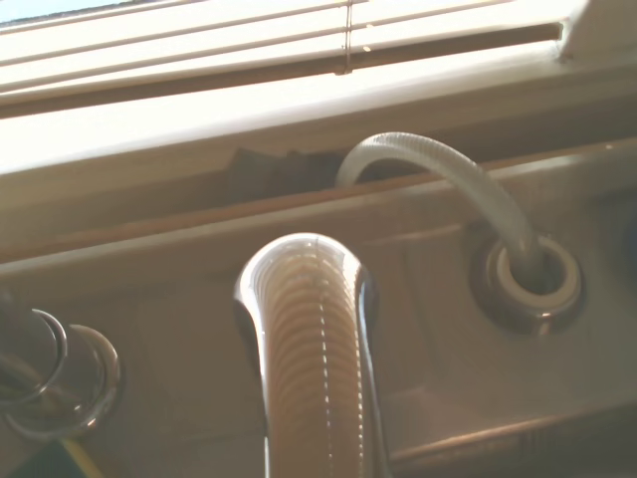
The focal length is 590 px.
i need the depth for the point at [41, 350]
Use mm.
201 millimetres.

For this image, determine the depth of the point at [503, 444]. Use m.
0.241 metres.

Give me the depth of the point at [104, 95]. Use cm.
34.6 centimetres.

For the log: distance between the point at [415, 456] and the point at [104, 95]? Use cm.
25.9 centimetres.

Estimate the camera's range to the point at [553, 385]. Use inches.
9.8 inches.

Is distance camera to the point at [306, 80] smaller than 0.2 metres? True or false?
False.

